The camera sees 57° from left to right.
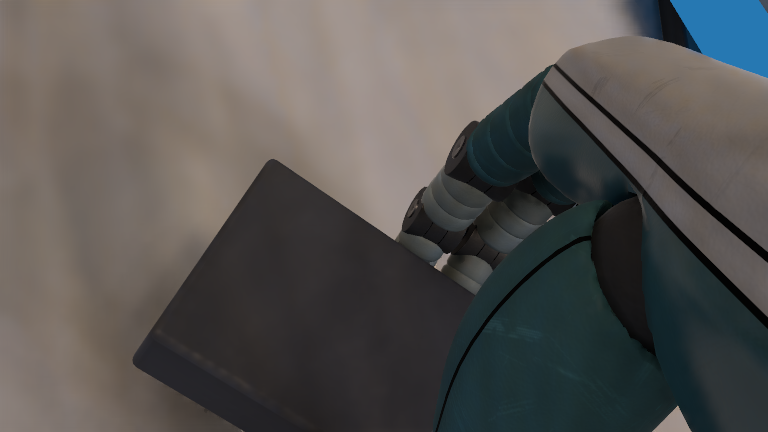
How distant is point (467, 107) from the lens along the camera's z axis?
33.0 cm

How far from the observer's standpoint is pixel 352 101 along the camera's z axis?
0.293 metres

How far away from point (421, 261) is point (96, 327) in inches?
3.65

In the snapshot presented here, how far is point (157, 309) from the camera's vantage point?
208mm

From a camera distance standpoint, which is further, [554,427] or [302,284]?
[302,284]

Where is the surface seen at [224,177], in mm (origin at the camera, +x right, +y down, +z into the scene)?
(-55, -13, 243)

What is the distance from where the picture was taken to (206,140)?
0.810 ft

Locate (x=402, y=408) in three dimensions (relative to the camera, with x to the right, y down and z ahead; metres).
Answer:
(0.004, 0.045, 0.165)

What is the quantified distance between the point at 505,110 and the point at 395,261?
53mm

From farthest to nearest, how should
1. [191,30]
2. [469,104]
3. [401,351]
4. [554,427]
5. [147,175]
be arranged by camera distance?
[469,104] > [191,30] > [147,175] > [401,351] > [554,427]

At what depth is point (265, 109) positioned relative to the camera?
267 mm

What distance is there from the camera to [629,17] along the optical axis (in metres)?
0.464

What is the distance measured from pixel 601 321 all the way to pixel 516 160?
0.253 feet

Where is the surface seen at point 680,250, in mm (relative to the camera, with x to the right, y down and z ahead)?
(31, 4, 73)

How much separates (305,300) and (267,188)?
0.031 metres

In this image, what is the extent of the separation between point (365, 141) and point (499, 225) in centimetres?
10.4

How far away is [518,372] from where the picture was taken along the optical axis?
0.091 meters

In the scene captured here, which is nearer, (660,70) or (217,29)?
(660,70)

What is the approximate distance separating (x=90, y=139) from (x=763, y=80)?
0.640ft

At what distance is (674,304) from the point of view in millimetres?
72

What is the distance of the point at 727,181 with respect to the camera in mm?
72

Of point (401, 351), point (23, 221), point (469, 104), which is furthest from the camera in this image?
point (469, 104)

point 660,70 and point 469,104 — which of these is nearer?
point 660,70
